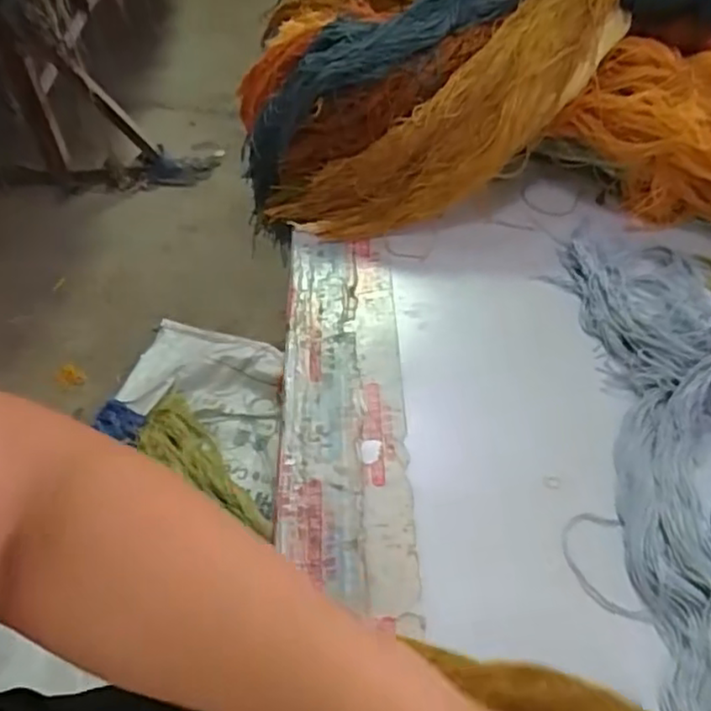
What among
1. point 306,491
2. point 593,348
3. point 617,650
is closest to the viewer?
point 617,650

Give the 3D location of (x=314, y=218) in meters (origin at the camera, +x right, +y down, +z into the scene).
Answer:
(-0.035, -0.119, 0.574)

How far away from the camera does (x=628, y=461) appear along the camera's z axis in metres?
0.415

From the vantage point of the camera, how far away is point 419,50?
0.548 meters

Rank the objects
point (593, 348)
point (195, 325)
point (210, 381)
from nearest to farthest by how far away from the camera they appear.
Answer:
1. point (593, 348)
2. point (210, 381)
3. point (195, 325)

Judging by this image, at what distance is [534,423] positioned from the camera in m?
0.443

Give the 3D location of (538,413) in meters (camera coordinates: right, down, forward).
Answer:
(0.119, 0.038, 0.447)

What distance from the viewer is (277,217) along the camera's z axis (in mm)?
582

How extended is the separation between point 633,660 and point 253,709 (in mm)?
191

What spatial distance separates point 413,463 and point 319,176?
10.49 inches

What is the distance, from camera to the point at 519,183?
59.8 cm

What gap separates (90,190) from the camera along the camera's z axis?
1.614m

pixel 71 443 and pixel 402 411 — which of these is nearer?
pixel 71 443

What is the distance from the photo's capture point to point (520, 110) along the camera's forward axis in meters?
0.530

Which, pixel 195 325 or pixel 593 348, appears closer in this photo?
pixel 593 348

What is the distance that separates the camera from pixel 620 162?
547 mm

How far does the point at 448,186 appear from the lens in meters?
0.547

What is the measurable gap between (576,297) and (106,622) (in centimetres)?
38.6

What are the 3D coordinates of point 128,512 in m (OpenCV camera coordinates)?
(-0.097, 0.066, 0.287)

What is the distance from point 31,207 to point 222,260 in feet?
2.117

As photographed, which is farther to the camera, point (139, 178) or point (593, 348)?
point (139, 178)

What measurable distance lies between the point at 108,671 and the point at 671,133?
517 mm

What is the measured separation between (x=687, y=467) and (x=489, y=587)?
14.4 cm
